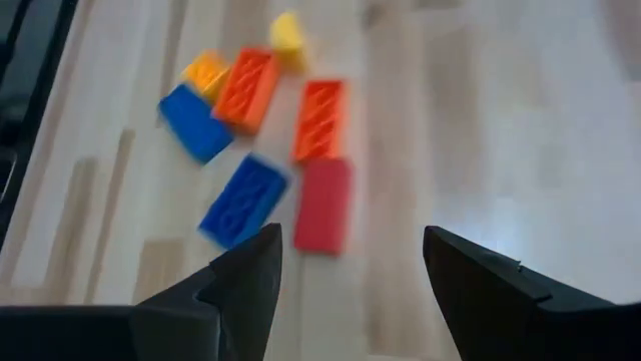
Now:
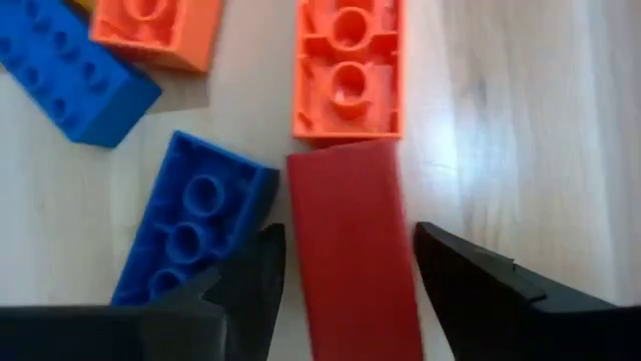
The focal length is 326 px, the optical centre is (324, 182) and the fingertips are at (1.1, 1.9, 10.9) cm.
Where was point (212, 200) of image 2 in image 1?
[256, 186]
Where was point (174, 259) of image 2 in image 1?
[233, 208]
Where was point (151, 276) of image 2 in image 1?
[221, 215]
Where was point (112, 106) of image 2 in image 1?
[212, 144]
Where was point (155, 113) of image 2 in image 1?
[228, 150]
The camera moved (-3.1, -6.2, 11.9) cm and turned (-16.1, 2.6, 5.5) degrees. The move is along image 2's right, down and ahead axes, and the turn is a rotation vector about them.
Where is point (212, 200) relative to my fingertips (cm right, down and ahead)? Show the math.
Match in image 1: (256, 186)
Lens distortion: small
With the camera's turn undone = (256, 186) rotated by (16.1, -2.6, -5.5) degrees = (234, 100)
Parallax in y = 100 - 200 = -100 px
Pixels from centre = 100 - 182 = -82 px
Depth = (focal length * move down - pixels from centre * move ahead) / parallax = (326 * (-6.2) - (-82) * 11.9) / (-100) = (-2021.2 - (-975.8)) / (-100) = -1045.4 / (-100) = 10.5 cm
Right of the camera = (x - centre x) * depth / focal length = (212 - 324) * 10.5 / 326 = -3.6 cm
Down from the camera = (y - centre y) * depth / focal length = (200 - 182) * 10.5 / 326 = 0.6 cm
Offset = (right, down, depth) - fingertips = (-3.6, 0.6, 10.5) - (1.1, 1.9, 10.9) = (-4.7, -1.3, -0.4) cm
Would the fingertips close on that exact spot? maybe
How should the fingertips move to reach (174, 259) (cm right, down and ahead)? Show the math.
Match in image 1: (233, 208)
Lens distortion: small
With the camera's turn undone = (233, 208) rotated by (16.1, -2.6, -5.5) degrees = (214, 125)
Parallax in y = 125 - 259 = -134 px
Pixels from centre = 125 - 182 = -57 px
Depth = (focal length * move down - pixels from centre * move ahead) / parallax = (326 * (-6.2) - (-57) * 11.9) / (-134) = (-2021.2 - (-678.3)) / (-134) = -1342.9 / (-134) = 10.0 cm
Right of the camera = (x - centre x) * depth / focal length = (174 - 324) * 10.0 / 326 = -4.6 cm
Down from the camera = (y - centre y) * depth / focal length = (259 - 182) * 10.0 / 326 = 2.4 cm
Offset = (right, down, depth) - fingertips = (-4.6, 2.4, 10.0) - (1.1, 1.9, 10.9) = (-5.7, 0.5, -0.9) cm
Would the fingertips close on that exact spot? no
